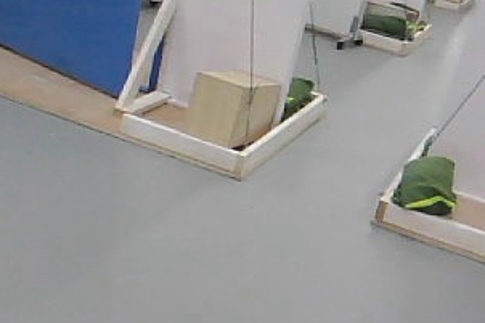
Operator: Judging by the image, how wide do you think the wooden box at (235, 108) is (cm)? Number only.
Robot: 28.8
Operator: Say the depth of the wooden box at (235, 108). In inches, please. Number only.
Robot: 116.5
